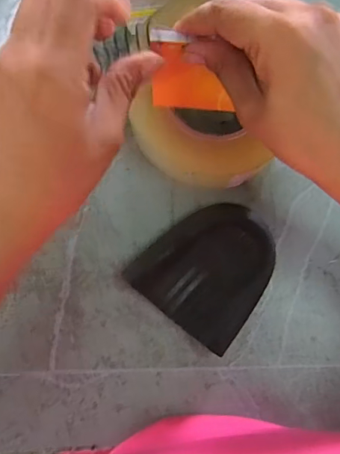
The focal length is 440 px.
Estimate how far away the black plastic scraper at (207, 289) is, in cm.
34.7
